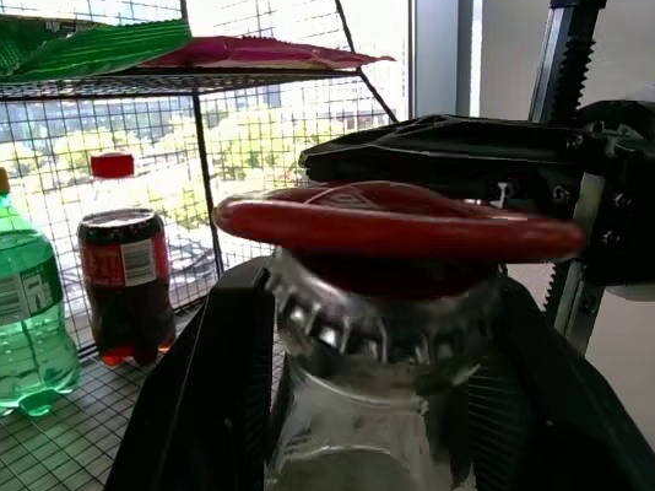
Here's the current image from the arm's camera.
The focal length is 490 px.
> Compute the depth of the spot at column 63, row 392 in camera coordinates. Answer in a sentence.
The depth is 329 mm.
> Compute the depth of the spot at column 125, row 44 in camera coordinates. Answer in a sentence.
The depth is 160 mm.
> Compute the depth of the spot at column 336, row 395 in camera coordinates. Answer in a sentence.
The depth is 76 mm.
